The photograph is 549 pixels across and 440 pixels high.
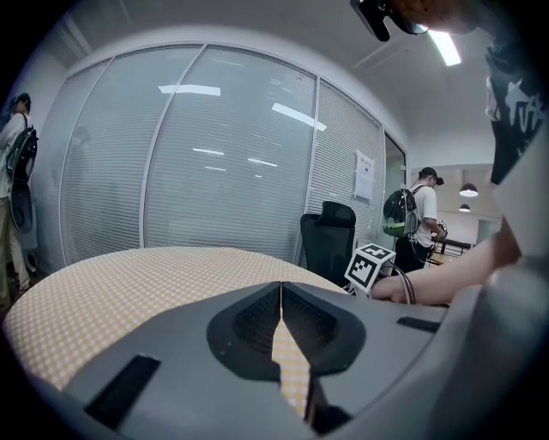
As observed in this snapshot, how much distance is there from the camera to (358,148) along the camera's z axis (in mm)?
1111

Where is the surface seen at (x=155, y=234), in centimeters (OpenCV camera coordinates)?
(-75.2, 9.6, 63.4)

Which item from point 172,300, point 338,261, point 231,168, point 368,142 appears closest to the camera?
point 172,300

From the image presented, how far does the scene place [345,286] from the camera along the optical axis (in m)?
0.931

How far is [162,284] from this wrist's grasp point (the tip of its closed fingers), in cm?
40.9

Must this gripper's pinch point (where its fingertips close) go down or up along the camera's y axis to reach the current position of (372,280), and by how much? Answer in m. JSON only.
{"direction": "down", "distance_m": 0.061}

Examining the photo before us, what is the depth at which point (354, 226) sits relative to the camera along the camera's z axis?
38.01 inches

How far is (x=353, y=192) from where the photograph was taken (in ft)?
3.698

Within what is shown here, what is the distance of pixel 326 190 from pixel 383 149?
1.197 meters

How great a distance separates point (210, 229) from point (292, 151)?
77.6cm

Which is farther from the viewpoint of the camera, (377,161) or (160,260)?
(377,161)

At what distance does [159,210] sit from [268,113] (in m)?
0.977

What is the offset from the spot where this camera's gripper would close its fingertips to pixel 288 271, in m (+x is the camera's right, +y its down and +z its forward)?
(0.046, 0.179, 0.441)

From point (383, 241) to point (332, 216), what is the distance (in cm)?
166.7

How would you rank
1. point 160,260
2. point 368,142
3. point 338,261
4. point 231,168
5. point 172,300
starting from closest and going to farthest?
point 172,300, point 160,260, point 231,168, point 338,261, point 368,142

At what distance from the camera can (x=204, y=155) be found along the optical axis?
0.692m

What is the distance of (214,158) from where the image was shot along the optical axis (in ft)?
2.344

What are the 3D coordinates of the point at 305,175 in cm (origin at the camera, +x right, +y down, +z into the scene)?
(22.0, -32.5, 93.9)

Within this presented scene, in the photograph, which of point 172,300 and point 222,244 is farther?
point 222,244

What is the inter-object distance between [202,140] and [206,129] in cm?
8.2

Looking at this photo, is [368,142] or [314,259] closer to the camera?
[314,259]

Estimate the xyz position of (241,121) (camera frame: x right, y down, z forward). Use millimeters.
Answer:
(-235, -651, 736)

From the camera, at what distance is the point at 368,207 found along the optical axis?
4.041 ft

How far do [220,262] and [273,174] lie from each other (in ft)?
2.073

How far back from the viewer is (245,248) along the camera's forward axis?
84.9cm

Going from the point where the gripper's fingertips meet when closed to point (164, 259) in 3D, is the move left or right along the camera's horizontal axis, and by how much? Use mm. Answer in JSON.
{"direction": "left", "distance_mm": 470}

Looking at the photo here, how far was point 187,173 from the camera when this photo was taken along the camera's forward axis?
670 mm
